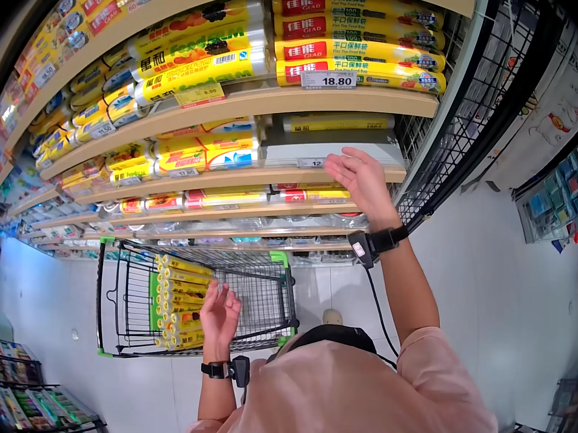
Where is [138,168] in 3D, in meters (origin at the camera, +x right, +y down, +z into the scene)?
(-0.450, -0.150, 0.567)

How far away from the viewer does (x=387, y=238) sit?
0.362 m

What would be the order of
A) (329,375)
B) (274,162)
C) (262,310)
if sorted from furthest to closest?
(262,310) > (274,162) > (329,375)

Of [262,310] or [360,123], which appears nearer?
[360,123]

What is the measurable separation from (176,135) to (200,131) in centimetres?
7.3

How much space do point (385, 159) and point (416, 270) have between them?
0.322 meters

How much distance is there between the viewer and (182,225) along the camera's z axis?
3.266ft

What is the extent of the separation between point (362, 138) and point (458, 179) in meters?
0.302

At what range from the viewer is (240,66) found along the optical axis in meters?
0.293

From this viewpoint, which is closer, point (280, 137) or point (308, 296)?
point (280, 137)

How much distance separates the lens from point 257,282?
1098mm

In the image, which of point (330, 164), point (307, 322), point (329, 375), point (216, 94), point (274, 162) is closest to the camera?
point (329, 375)

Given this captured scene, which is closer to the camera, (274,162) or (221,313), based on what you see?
(221,313)

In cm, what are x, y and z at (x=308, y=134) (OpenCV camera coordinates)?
(5.2, -22.7, 60.5)

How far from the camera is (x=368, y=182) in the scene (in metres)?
0.383

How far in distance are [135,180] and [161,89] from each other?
380 millimetres

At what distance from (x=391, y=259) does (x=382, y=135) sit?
1.269 feet

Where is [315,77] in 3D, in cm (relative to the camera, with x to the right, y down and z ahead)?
(4.2, -22.8, 32.4)

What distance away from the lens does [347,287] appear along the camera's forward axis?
4.764 ft

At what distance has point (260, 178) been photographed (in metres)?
0.692

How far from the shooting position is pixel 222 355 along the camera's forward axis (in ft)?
1.319

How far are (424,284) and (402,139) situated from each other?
1.406 ft

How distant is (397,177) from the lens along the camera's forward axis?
0.530m
